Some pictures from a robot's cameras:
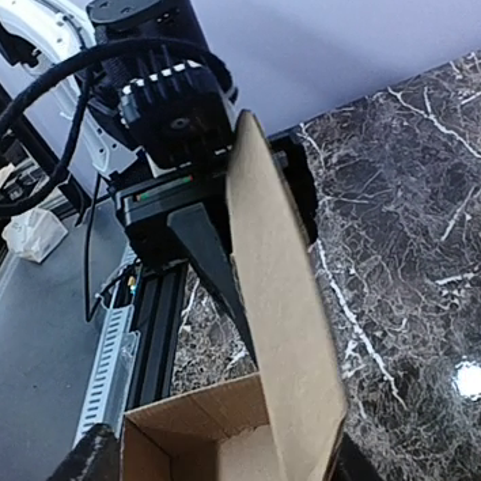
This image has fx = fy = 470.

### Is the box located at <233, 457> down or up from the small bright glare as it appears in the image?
down

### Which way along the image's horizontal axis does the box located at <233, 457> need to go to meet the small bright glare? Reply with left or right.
right

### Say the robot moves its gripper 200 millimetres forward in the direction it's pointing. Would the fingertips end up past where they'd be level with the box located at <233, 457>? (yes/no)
yes

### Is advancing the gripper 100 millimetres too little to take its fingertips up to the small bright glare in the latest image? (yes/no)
yes

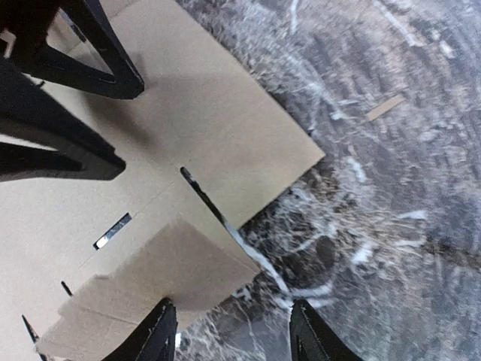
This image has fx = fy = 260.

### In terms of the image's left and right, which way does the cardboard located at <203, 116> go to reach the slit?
left

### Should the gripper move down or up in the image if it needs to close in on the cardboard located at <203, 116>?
up

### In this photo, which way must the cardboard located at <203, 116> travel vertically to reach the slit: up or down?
down

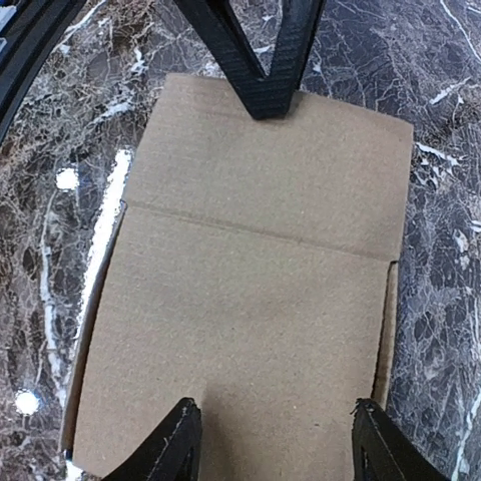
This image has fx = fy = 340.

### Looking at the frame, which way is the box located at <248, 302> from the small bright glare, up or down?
up

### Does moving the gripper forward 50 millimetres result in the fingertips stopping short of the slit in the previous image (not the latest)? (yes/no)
no

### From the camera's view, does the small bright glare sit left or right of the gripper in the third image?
left

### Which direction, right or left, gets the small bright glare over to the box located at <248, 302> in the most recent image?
right

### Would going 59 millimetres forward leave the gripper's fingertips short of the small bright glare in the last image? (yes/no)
no

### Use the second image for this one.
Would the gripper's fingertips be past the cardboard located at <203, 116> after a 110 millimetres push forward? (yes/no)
yes

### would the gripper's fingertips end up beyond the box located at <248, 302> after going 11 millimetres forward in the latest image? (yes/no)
no

